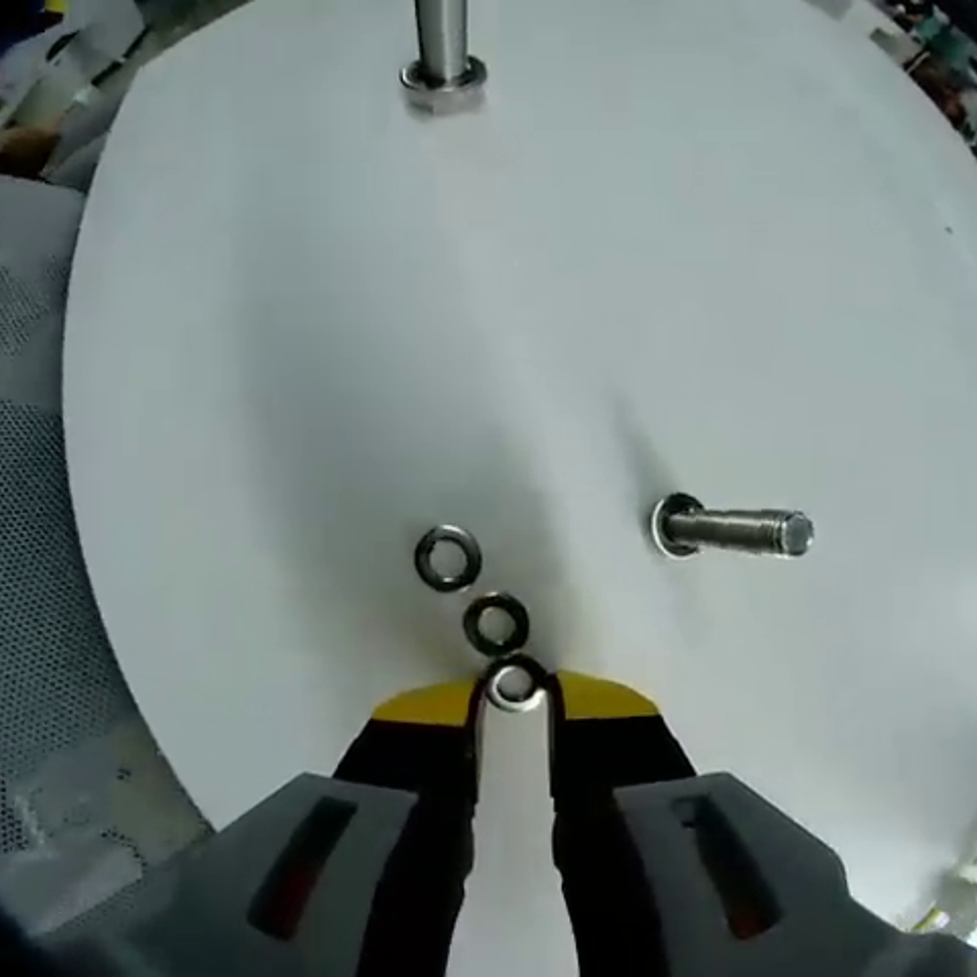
To fit around the small metal washer at (442, 534), the fingers should spread 2.0 cm.
From the viewpoint of this photo, the small metal washer at (442, 534) is 12.4 cm away.
